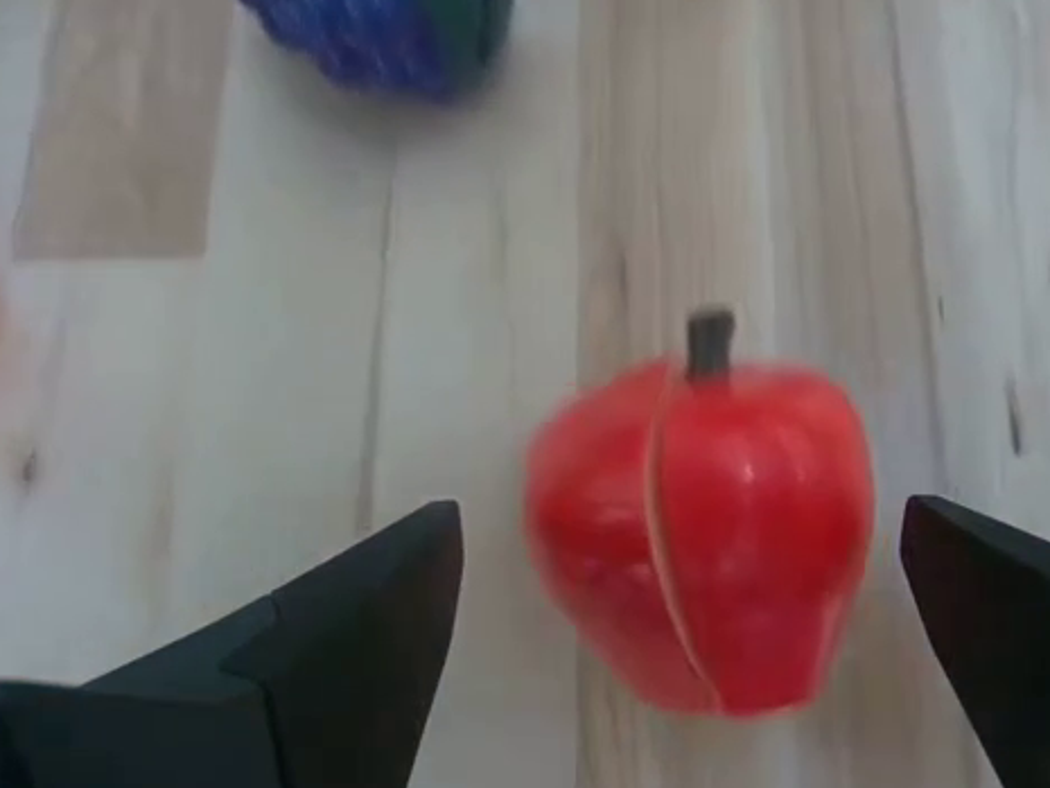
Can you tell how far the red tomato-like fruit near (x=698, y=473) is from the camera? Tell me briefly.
The red tomato-like fruit near (x=698, y=473) sits 10.5 centimeters from the camera.
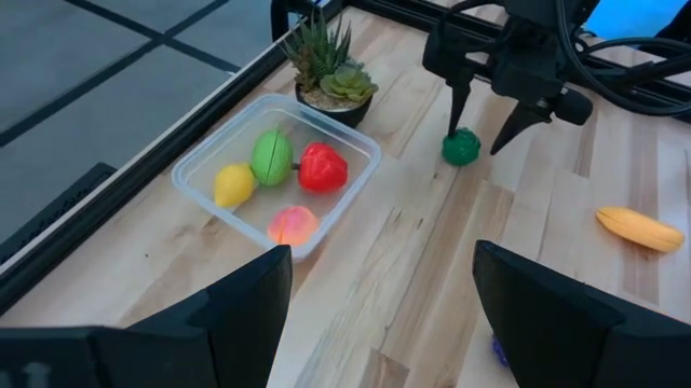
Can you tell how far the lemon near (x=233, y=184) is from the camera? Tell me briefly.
The lemon near (x=233, y=184) sits 38.3 centimeters from the camera.
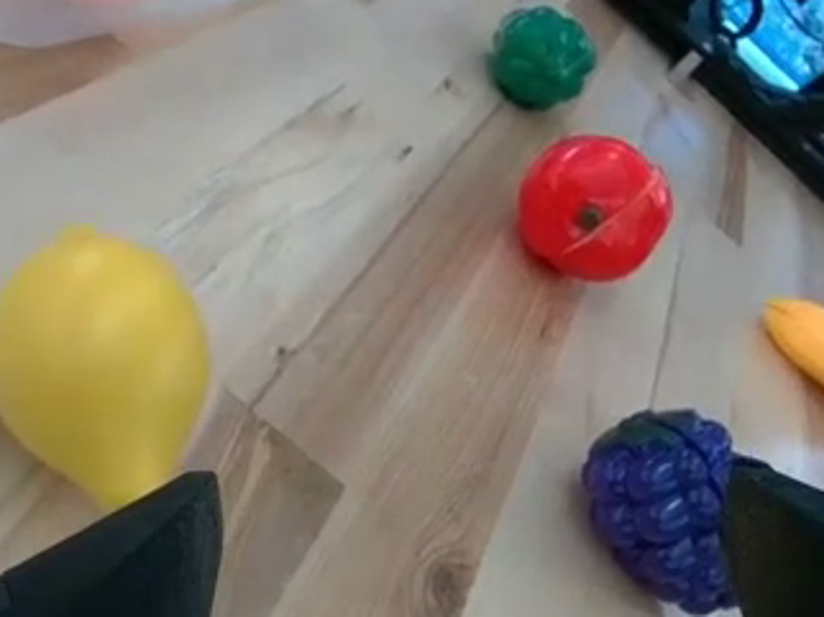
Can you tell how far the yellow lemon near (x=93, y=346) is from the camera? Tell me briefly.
The yellow lemon near (x=93, y=346) sits 15.1 centimeters from the camera.
